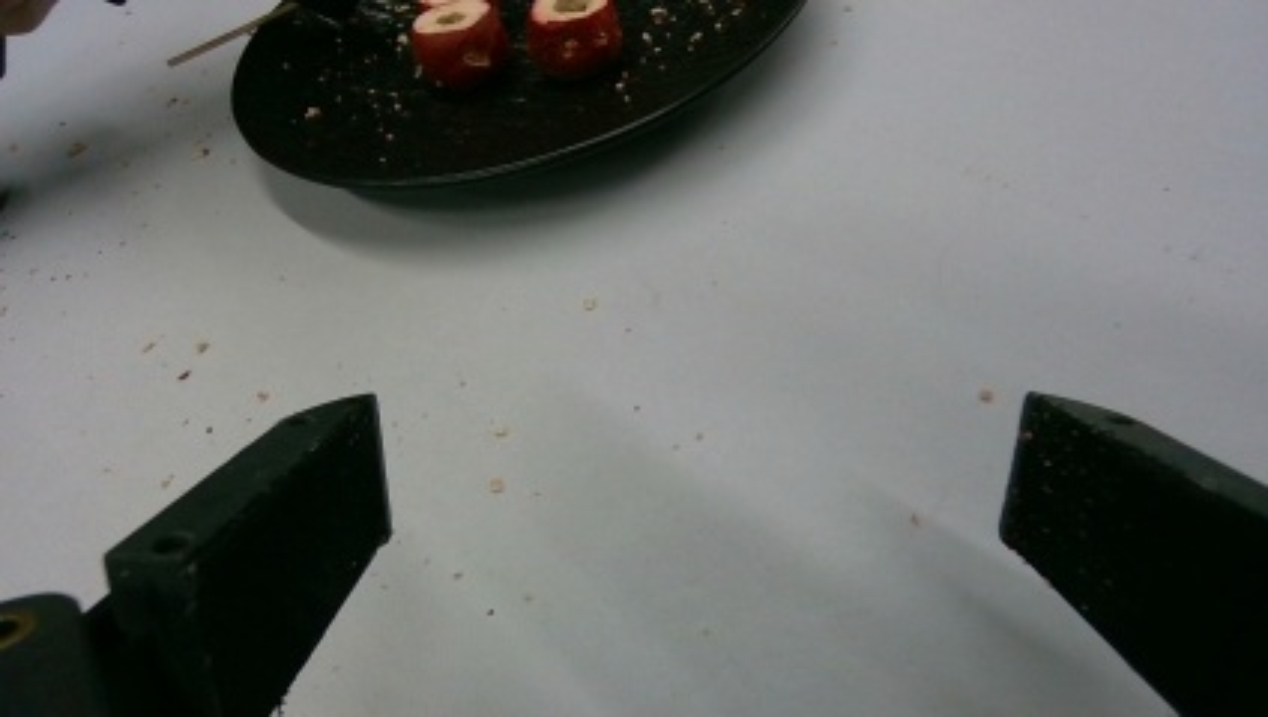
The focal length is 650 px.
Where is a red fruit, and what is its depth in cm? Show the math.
Location: (587, 46)
Edges: (527, 40), (620, 40)
Size in pixels = 620 - 527 = 93 px
True size ≈ 2.9 cm
Depth = focal length · true size / size in pixels = 650 · 2.9 / 93 = 20.3 cm
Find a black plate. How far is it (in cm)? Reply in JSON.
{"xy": [342, 115], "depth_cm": 21.6}
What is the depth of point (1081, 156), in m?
0.163
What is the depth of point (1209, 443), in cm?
11.7
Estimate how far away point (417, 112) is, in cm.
21.5
